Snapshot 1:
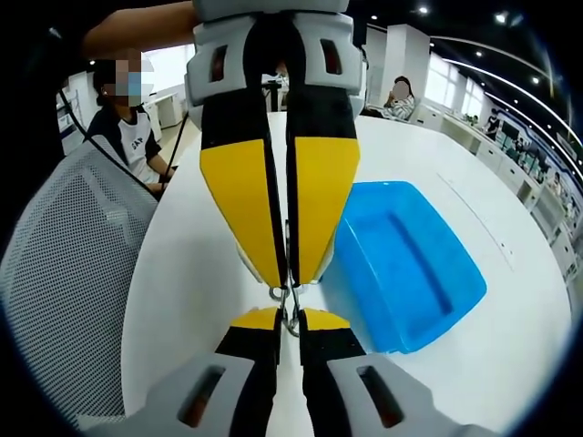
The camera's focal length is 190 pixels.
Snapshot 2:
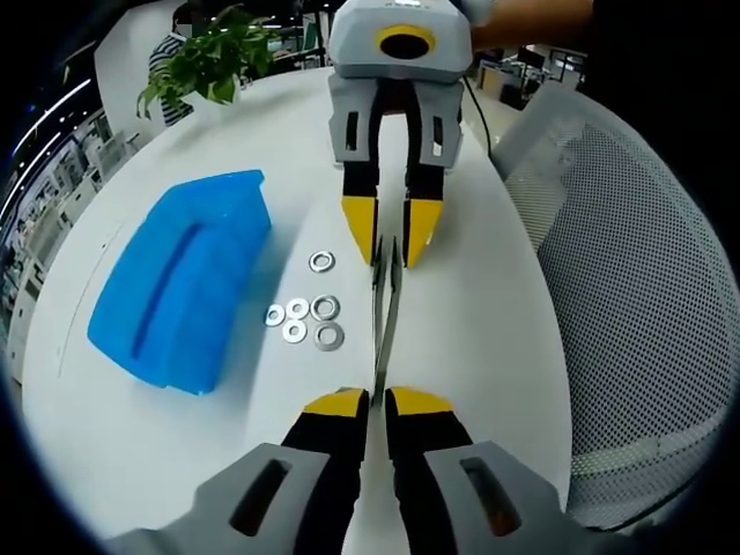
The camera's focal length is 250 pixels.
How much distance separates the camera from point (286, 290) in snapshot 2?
That's 0.164 meters.

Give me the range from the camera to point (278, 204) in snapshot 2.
Depth: 0.221 meters.

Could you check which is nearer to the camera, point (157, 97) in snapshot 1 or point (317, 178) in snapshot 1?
Point (317, 178) in snapshot 1 is closer.

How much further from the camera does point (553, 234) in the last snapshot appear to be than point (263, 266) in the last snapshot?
Close to 0.032 meters.

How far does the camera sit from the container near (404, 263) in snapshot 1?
That's 0.186 meters.

